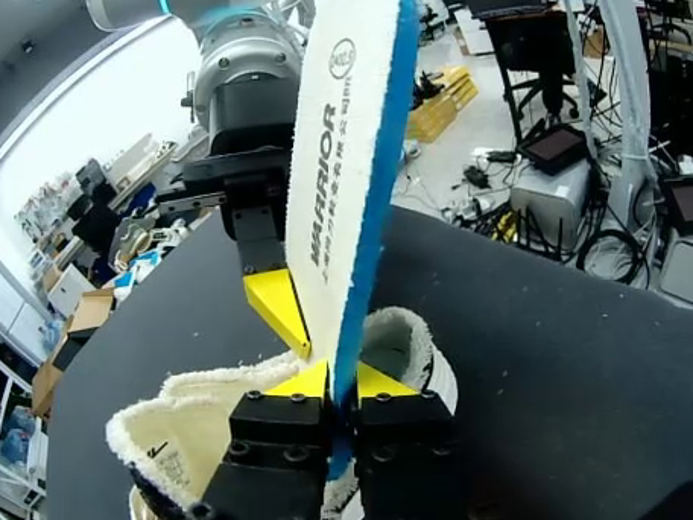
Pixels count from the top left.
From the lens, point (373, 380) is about four inches away.
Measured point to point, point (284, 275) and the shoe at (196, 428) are three inches apart.
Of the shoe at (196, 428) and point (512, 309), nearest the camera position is the shoe at (196, 428).
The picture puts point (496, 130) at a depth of seventy inches.
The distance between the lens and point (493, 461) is five inches.
